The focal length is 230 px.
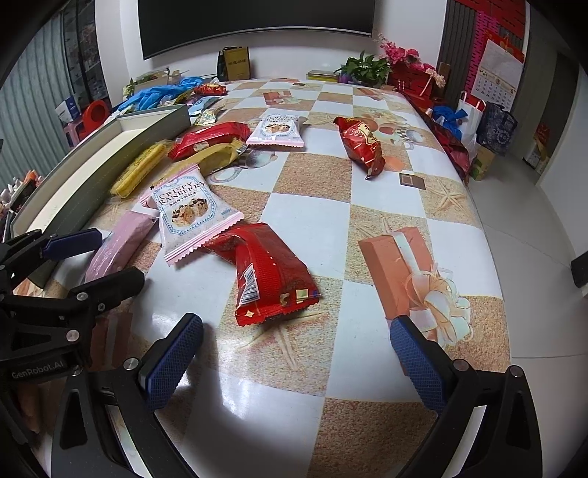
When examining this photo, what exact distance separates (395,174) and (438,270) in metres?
0.104

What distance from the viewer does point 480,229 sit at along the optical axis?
0.150m

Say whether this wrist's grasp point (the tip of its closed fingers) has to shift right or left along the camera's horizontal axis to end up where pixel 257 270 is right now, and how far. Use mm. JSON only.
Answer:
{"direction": "left", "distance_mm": 19}

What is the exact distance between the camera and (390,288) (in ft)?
0.408

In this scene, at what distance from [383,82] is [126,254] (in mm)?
1377

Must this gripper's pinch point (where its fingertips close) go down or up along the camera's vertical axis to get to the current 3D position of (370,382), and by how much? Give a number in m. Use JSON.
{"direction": "down", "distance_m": 0.028}

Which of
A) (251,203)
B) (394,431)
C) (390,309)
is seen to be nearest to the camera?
(394,431)

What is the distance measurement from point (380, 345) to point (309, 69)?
5.508 feet

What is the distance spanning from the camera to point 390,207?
0.539ft

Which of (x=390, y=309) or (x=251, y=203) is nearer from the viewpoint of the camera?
(x=390, y=309)

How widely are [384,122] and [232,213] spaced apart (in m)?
0.261

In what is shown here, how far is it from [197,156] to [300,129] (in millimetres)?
126

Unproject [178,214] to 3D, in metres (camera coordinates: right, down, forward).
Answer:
(-0.077, -0.024, 0.132)

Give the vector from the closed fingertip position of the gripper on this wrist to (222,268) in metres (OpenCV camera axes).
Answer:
(-0.046, -0.027, 0.003)

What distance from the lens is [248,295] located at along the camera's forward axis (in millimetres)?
100

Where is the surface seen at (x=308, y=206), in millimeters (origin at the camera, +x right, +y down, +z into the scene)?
(9, -33, 162)

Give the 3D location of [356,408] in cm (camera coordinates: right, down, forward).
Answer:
(2.8, 7.4, 8.7)

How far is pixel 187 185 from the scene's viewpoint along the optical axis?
0.148 meters

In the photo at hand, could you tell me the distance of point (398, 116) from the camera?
0.945ft

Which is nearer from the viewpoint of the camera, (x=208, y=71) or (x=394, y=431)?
(x=394, y=431)

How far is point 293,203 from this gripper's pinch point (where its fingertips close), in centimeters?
8.0

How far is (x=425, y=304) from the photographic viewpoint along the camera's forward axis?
11.7 cm

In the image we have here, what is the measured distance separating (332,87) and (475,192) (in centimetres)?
127.5

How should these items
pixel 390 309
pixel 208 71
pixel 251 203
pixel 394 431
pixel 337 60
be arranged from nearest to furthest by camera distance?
pixel 394 431 → pixel 390 309 → pixel 251 203 → pixel 337 60 → pixel 208 71

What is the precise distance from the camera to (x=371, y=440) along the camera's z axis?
7.6cm

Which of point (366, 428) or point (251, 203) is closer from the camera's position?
point (366, 428)

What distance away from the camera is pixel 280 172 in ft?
0.618
